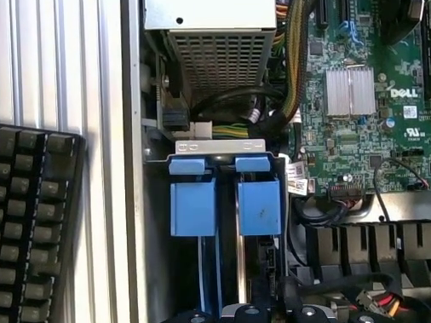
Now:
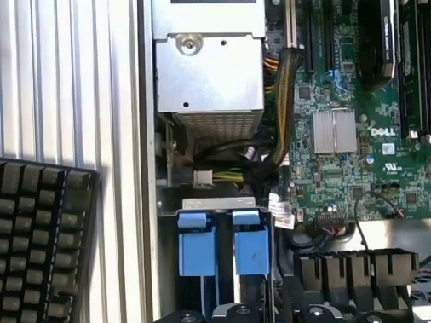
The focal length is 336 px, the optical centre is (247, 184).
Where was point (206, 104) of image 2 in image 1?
[205, 21]
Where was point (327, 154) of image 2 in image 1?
[342, 117]
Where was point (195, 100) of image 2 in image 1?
[191, 16]
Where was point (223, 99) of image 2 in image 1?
[226, 14]
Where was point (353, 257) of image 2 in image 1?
[377, 226]
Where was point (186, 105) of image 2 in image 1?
[179, 21]
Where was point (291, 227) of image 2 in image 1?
[304, 193]
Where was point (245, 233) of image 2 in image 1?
[252, 185]
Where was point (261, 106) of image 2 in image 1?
[273, 25]
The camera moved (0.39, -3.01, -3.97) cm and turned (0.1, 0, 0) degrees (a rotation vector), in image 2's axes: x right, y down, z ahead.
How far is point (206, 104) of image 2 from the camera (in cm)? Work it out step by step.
Match in image 1: (205, 21)
Lens distortion: small
Without the rotation = (205, 21) rotated by (-0.1, 0, 0) degrees = (205, 22)
Disparity in y = 22 - 104 = -82 px
Pixels from centre = 22 - 184 = -162 px
Depth = (focal length * move down - pixels from centre * move ahead) / disparity = (336 * (-3.01) - (-162) * (-3.97)) / (-82) = (-1011.36 - 643.14) / (-82) = -1654.5 / (-82) = 20.2 cm
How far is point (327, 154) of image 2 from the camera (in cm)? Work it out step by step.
Match in image 1: (342, 117)
Lens distortion: small
Without the rotation = (342, 117) rotated by (-0.1, 0, 0) degrees = (342, 118)
Disparity in y = 118 - 154 = -36 px
Pixels from centre = 118 - 184 = -66 px
Depth = (focal length * move down - pixels from centre * move ahead) / disparity = (336 * (-3.01) - (-66) * (-3.97)) / (-36) = (-1011.36 - 262.02) / (-36) = -1273.38 / (-36) = 35.4 cm
